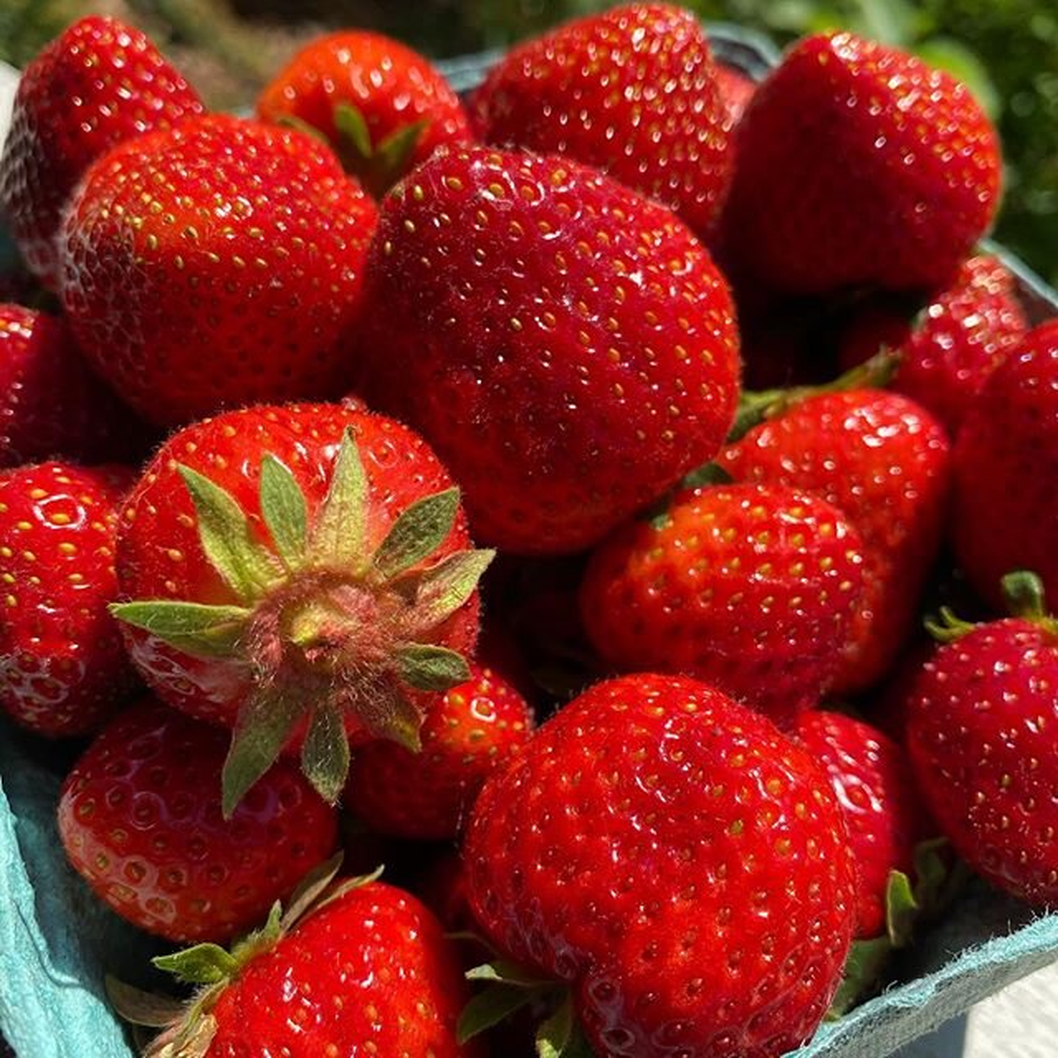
Let me know the depth of the green calyx at [319, 617]. Measure in cm. Return JSON.
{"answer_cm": 16.2}
Work out how far the ripe red strawberry at [549, 341] is from the camera's viewpoint. Measure in cm. Return JSON.
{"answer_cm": 18.7}
Any idea how far the strawberry leaf at [283, 509] is from the ripe red strawberry at [549, 341], in cm? Return JSON.
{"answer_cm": 3.7}
What's the as-the-crow-flies distance from the surface at [184, 523] to the green calyx at [319, 617], in cm? Return JSON.
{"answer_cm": 1.6}
Next: the surface at [584, 321] or the surface at [951, 169], which is closer to the camera? Return JSON.
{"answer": "surface at [584, 321]"}
